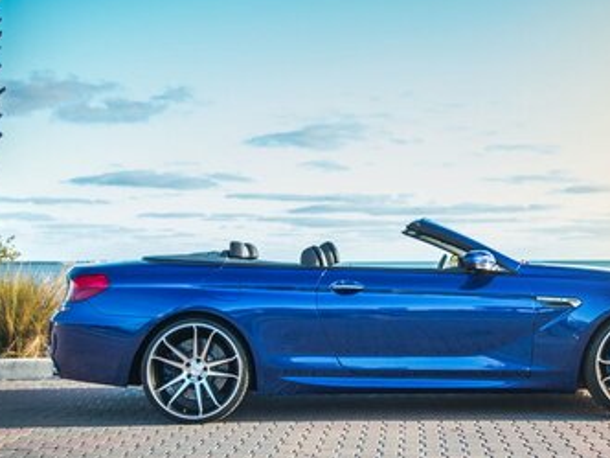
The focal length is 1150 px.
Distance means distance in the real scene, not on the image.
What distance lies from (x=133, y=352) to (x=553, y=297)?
3.19m

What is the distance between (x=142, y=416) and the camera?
30.7 ft

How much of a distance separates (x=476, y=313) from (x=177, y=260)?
237 centimetres

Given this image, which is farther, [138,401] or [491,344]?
[138,401]

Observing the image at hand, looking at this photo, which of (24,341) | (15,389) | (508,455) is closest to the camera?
(508,455)

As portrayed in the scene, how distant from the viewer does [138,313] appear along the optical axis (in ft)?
28.9

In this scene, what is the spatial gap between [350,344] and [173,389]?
54.7 inches

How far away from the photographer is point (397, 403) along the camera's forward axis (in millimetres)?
9731

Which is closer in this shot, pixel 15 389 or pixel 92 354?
pixel 92 354

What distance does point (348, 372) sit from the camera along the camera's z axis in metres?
8.65

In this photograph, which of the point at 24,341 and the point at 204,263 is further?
the point at 24,341

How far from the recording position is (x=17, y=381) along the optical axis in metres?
12.3

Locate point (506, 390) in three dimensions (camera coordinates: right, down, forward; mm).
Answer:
(1506, 1212, 8592)

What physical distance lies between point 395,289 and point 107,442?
234 centimetres

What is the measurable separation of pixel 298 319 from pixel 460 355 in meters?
1.24

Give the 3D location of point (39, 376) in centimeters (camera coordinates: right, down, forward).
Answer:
(-280, 155, 1244)

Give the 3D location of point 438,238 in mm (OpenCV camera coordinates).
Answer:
(1030, 71, 8879)

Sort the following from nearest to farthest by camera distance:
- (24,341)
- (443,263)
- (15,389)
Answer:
1. (443,263)
2. (15,389)
3. (24,341)

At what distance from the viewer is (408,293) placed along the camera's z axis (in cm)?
861

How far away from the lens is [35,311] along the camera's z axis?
542 inches

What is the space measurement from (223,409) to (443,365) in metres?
1.68

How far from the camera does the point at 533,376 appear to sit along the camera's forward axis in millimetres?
8561

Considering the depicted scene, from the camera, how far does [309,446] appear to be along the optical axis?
306 inches
